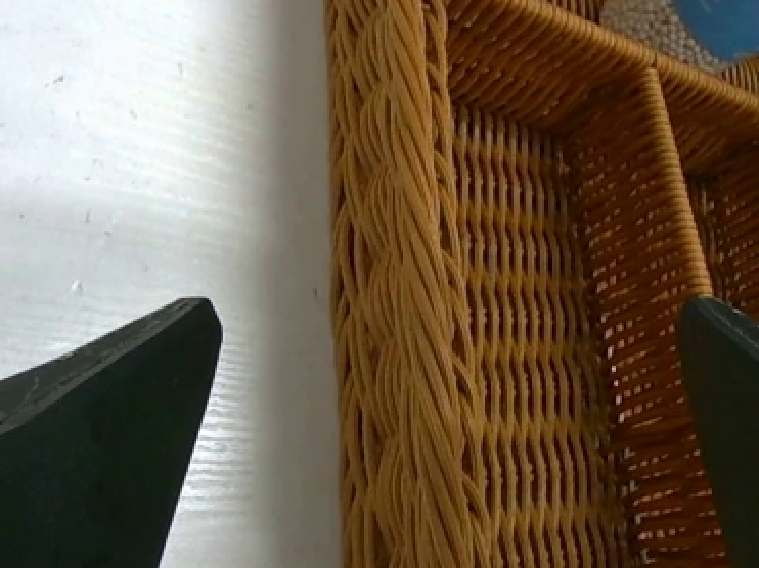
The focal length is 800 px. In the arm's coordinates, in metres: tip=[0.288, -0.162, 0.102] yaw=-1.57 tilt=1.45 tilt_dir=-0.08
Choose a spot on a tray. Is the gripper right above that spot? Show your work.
Tray: at (526, 342)
Spot straight below the gripper: (255, 430)
Offset right in the picture ≈ 0.086 m
Offset up in the picture ≈ 0.043 m
Picture right, in the arm's axes = (cos(yaw), sin(yaw)) = (cos(-1.57), sin(-1.57)) = (0.001, -1.000)
Picture up, in the arm's axes = (-sin(yaw), cos(yaw)) = (1.000, 0.001)
Move = offset right × picture right + offset up × picture up = 0.086 × (0.001, -1.000) + 0.043 × (1.000, 0.001) = (0.043, -0.086) m
New position = tip + move = (0.288, -0.162) + (0.043, -0.086) = (0.331, -0.248) m
Distance to move = √(0.043² + (-0.086)²) = 0.096 m
Lined up (within 0.02 m)? 0.096 ≥ 0.02, so no
